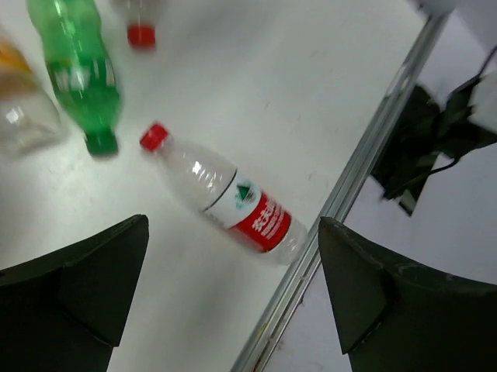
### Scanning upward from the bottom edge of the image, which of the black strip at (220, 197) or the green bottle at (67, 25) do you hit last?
The green bottle.

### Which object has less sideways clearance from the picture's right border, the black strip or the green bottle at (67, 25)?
The black strip.

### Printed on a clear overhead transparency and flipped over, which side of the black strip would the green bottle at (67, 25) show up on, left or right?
Right.

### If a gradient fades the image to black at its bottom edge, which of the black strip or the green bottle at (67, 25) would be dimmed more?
The black strip.

